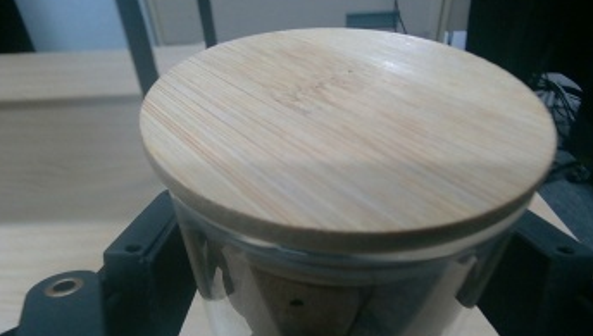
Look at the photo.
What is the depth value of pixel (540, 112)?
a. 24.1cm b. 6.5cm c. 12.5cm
b
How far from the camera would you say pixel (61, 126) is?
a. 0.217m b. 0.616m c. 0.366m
c
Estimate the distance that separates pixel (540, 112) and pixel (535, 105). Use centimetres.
0.2cm
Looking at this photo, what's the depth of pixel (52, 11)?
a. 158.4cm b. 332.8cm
a
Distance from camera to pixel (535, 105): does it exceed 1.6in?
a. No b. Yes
b
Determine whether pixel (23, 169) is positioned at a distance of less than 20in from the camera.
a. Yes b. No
a
